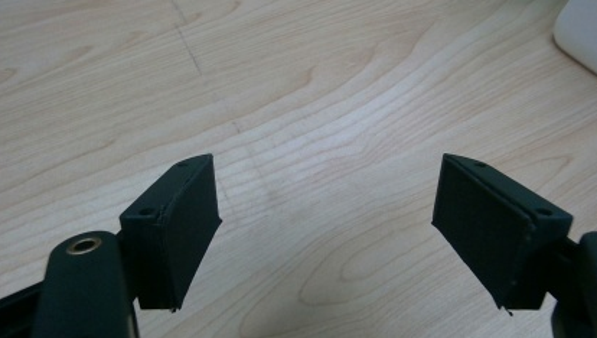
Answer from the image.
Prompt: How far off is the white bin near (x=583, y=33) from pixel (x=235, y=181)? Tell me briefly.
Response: Somewhere around 0.249 m.

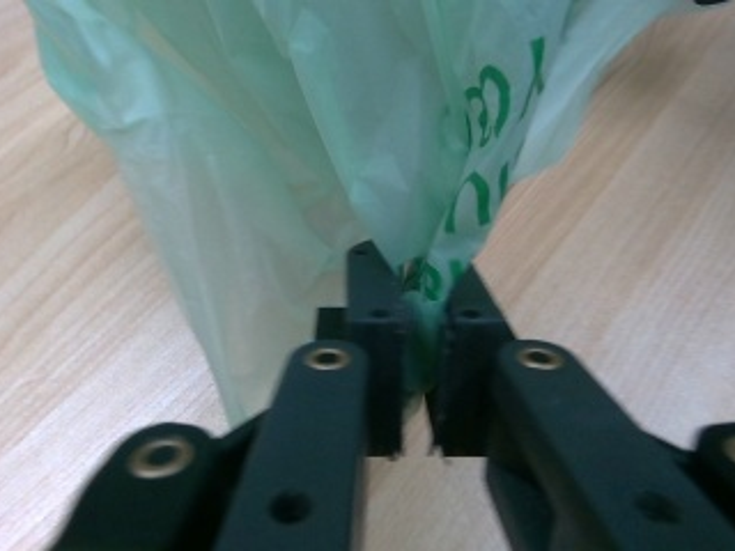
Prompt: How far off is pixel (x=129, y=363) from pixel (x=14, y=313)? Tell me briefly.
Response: Somewhere around 0.050 m.

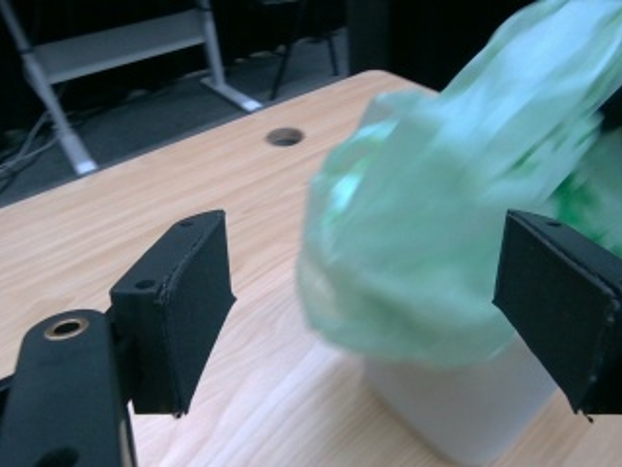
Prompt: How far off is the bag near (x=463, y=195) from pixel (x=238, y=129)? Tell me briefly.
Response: Somewhere around 0.467 m.

